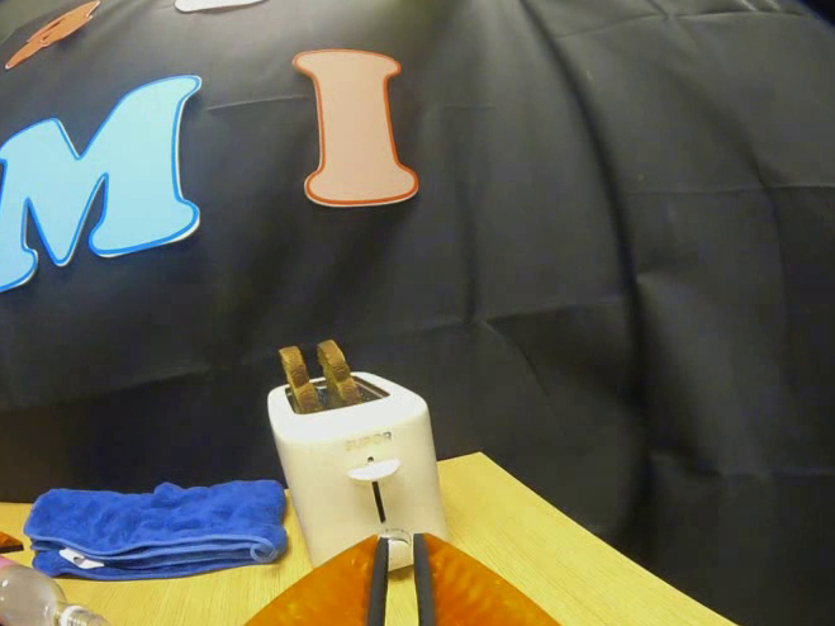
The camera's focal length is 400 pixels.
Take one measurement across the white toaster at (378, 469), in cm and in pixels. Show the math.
Actual span ≈ 11.8 cm
Edges: (288, 487), (435, 458)
Span in pixels = √((435 - 288)² + (487 - 458)²) = 150 px
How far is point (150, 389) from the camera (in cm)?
44.4
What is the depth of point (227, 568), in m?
0.331
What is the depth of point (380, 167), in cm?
51.8
